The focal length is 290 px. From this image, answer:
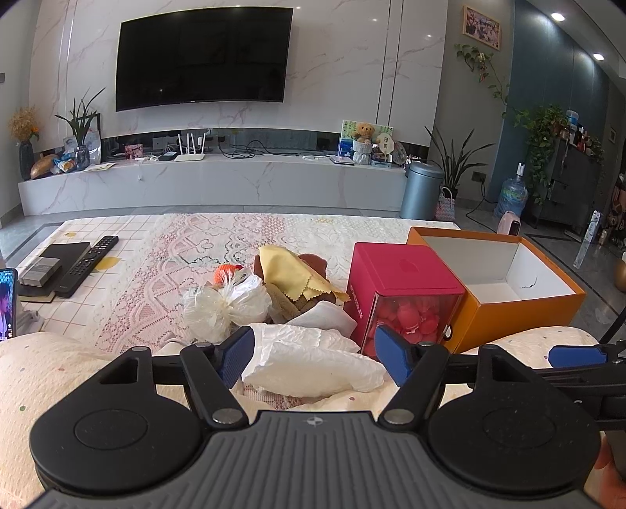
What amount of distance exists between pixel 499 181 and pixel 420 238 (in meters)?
2.518

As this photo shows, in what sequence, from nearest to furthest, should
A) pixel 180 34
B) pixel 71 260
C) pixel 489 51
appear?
pixel 71 260
pixel 180 34
pixel 489 51

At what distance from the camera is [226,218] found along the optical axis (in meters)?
0.696

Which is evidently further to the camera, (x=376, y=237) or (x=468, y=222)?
(x=468, y=222)

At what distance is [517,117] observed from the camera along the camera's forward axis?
72.48 inches

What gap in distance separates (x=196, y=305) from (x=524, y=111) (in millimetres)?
2826

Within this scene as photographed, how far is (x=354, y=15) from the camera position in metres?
1.461

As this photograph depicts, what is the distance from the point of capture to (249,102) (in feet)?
5.664

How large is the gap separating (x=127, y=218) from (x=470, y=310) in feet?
2.568

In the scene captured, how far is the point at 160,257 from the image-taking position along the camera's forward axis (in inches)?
20.34

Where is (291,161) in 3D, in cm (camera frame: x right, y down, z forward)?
(-14.8, -64.2, 177.5)

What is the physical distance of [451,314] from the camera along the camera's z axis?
0.332m

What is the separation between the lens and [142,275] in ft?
1.508

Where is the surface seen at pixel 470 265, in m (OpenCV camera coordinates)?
(0.307, 0.007, 0.519)

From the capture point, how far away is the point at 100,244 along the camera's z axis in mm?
513

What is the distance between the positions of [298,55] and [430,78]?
995 mm

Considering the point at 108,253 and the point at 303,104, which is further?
the point at 303,104
